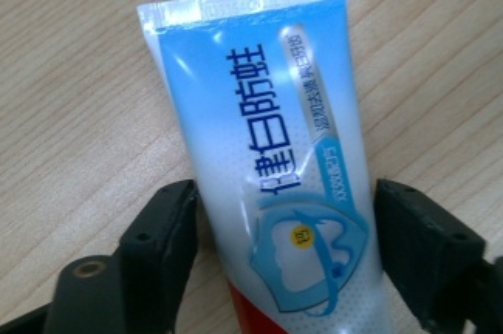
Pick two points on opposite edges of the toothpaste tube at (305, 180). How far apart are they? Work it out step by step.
Actual size ≈ 4.4 cm
Opposite edges: (202, 196), (366, 172)
Size in pixels = √((366 - 202)² + (196 - 172)²) = 166 px
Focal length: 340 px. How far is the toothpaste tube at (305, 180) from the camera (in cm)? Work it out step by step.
Depth = focal length × actual size / size in pixels = 340 × 4.4 / 166 = 9.0 cm
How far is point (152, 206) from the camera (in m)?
0.078
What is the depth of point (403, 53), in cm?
10.2
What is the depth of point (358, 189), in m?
0.087
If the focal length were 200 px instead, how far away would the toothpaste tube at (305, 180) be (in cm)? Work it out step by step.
Depth = focal length × actual size / size in pixels = 200 × 4.4 / 166 = 5.3 cm
